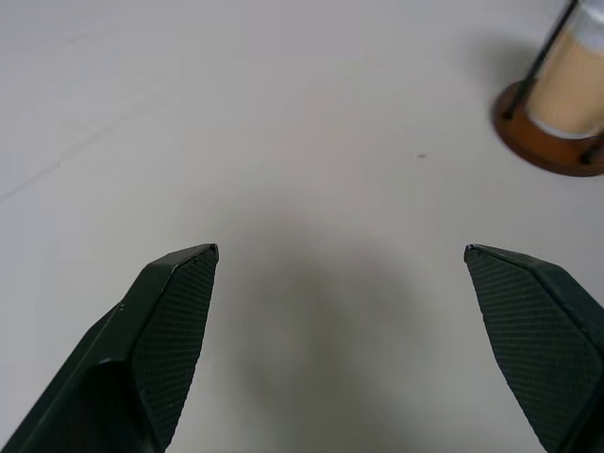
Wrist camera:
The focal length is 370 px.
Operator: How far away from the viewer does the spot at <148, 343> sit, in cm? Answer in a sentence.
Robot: From where the picture was taken, the spot at <148, 343> is about 6.3 cm away.
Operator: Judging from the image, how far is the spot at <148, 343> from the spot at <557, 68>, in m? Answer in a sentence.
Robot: Taking depth into account, the spot at <148, 343> and the spot at <557, 68> are 0.318 m apart.
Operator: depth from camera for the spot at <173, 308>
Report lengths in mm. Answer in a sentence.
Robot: Seen from the camera, the spot at <173, 308> lies at a depth of 72 mm.
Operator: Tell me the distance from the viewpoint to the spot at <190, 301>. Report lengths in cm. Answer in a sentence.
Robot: The distance between the lens and the spot at <190, 301> is 8.2 cm.
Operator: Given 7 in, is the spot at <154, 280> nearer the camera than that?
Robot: Yes
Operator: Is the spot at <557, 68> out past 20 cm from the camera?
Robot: Yes
